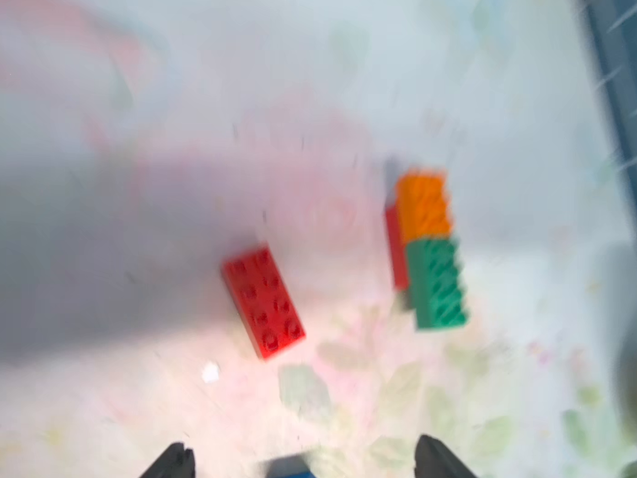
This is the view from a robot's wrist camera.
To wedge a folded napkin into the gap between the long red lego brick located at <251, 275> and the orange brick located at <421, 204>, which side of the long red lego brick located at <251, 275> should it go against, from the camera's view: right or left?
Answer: right
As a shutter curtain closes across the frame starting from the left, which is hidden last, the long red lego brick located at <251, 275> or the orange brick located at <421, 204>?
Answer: the orange brick
